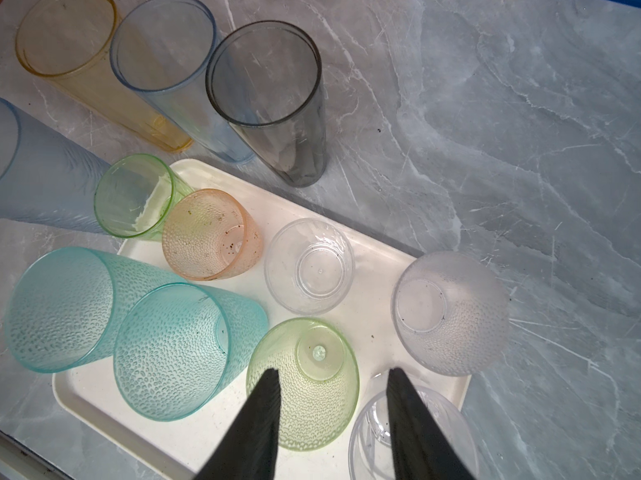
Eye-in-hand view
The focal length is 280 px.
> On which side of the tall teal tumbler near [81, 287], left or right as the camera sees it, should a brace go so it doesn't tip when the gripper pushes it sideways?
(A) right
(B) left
B
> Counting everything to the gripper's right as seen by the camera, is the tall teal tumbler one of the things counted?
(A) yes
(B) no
B
